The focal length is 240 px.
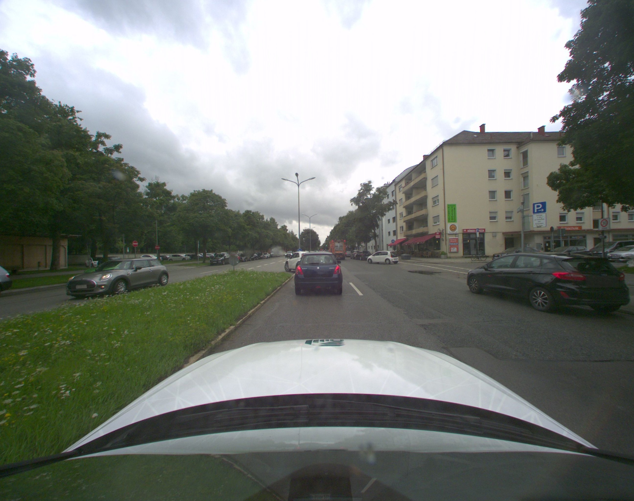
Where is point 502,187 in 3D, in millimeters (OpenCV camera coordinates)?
(23558, -7951, 30953)

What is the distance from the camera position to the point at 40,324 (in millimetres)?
4451

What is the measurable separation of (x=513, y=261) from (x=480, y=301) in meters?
1.45

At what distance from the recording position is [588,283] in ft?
17.4

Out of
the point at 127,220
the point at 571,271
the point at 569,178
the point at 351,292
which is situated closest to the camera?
the point at 571,271

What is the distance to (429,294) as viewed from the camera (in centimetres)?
801

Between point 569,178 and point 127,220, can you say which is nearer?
point 569,178

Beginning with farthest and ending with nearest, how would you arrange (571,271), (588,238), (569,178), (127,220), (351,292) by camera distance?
1. (588,238)
2. (127,220)
3. (569,178)
4. (351,292)
5. (571,271)

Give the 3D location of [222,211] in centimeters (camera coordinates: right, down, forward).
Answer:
(-1449, -542, 3462)

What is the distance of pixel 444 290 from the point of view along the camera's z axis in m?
8.84

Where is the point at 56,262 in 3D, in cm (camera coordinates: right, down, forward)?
(-2501, 126, 2243)

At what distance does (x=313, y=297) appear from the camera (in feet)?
25.6

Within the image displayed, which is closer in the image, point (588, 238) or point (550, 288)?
point (550, 288)

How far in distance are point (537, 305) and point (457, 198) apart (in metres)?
28.8

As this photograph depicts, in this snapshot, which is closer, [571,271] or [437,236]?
[571,271]

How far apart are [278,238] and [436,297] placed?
69843mm

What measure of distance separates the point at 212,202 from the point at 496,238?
3889cm

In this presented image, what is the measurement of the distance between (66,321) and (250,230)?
49.3 metres

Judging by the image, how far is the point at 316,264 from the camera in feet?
26.5

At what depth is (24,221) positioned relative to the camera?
1629cm

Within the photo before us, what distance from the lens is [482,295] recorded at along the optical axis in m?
8.00

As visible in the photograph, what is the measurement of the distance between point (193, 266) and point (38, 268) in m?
14.2

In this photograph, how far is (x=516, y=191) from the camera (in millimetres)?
30958
